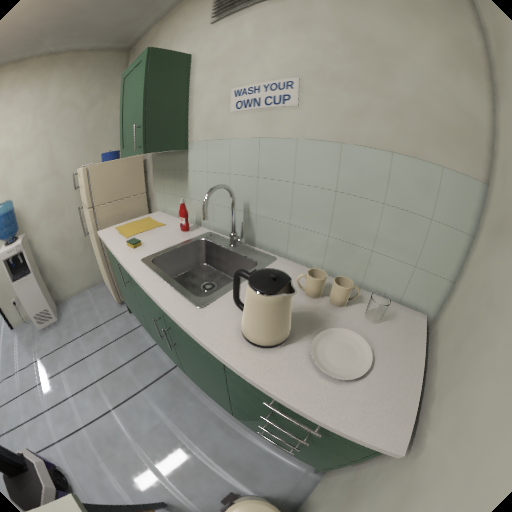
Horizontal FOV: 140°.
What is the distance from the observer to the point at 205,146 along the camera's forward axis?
1.132 metres

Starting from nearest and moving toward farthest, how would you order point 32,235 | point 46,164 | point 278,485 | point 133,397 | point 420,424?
point 420,424 → point 278,485 → point 133,397 → point 46,164 → point 32,235

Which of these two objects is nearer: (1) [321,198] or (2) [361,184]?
(2) [361,184]

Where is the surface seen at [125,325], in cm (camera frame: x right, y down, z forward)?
(-125.5, 66.8, 167.0)

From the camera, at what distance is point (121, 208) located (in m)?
1.620

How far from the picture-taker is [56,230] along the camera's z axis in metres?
1.546

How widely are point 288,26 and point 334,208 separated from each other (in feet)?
3.000

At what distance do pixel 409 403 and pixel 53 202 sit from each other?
2.951 metres

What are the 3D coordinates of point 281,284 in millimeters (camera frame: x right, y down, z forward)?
(66, 73, 533)

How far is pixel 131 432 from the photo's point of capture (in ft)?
2.752

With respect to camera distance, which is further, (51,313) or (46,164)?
(51,313)

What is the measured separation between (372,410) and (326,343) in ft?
0.851

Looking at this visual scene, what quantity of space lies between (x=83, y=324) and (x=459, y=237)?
283.9 cm

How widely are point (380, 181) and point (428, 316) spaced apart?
2.005ft

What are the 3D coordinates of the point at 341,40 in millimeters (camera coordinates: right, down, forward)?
(339, -855, 462)

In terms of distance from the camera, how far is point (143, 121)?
3.001 ft

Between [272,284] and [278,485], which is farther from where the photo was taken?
[278,485]

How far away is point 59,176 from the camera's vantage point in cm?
139.4

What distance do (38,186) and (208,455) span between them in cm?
274.3

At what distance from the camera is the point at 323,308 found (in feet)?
2.444

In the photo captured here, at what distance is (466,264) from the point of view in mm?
494

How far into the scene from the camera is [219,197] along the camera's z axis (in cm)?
121.5

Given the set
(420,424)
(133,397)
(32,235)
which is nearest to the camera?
(420,424)
